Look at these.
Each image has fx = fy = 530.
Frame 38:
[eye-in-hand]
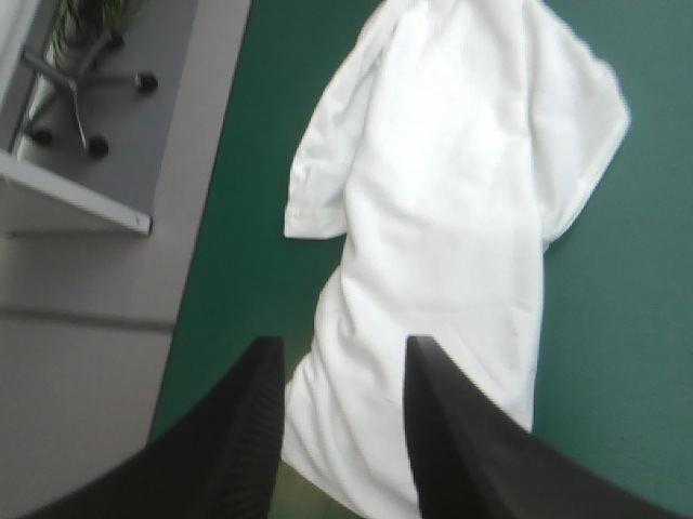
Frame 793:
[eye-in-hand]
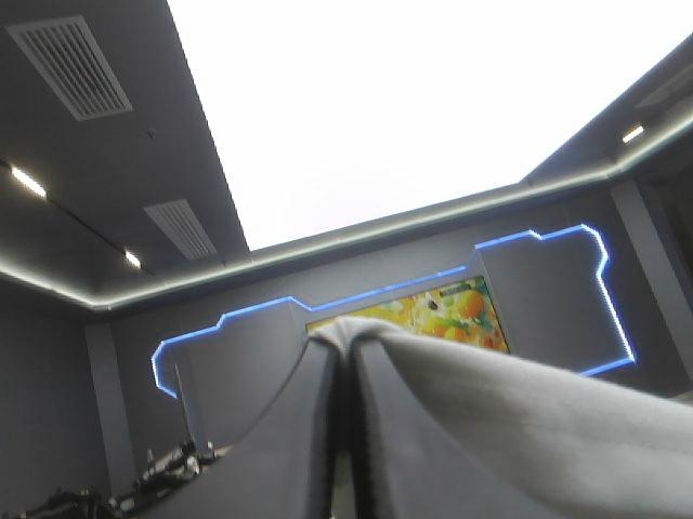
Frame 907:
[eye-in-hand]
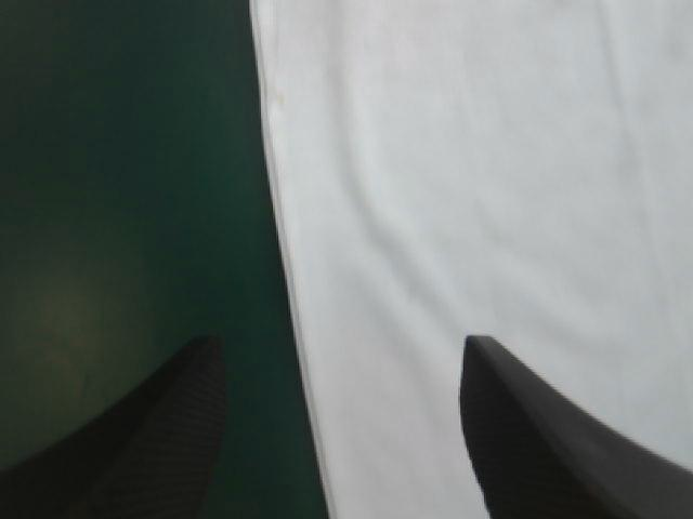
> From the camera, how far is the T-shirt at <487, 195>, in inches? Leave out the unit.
9.2
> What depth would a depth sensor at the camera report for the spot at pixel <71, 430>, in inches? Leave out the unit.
8.6
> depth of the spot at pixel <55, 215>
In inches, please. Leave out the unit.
8.5
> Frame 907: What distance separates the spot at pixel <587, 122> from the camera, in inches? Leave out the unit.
9.3
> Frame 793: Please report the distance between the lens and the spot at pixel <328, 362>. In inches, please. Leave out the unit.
4.0
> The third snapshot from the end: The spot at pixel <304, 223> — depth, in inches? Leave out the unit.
17.6
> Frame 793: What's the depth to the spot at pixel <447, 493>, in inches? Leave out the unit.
2.5
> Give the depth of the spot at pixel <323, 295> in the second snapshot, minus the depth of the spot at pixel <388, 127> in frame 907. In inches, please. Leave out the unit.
95.9
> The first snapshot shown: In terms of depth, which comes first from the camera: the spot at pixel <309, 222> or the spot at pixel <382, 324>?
spot at pixel <382, 324>
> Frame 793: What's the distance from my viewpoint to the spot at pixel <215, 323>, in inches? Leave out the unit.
102.4
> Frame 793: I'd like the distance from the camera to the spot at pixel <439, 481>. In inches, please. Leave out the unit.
2.6
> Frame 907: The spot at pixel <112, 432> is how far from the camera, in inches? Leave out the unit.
3.1
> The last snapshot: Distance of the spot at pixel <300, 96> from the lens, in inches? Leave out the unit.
8.9
